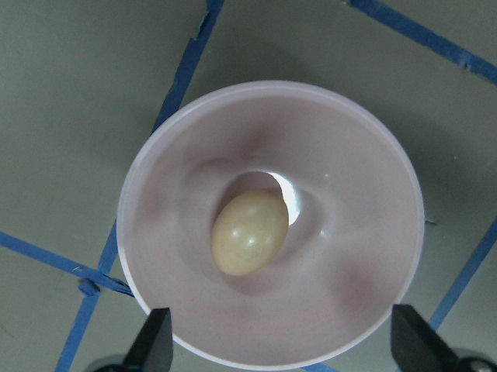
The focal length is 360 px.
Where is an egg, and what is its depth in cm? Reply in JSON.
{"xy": [251, 226], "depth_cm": 20.7}
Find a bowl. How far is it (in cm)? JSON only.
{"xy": [345, 263], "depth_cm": 22.4}
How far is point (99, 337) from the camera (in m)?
0.26
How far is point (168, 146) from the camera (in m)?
0.18
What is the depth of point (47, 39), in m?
0.22
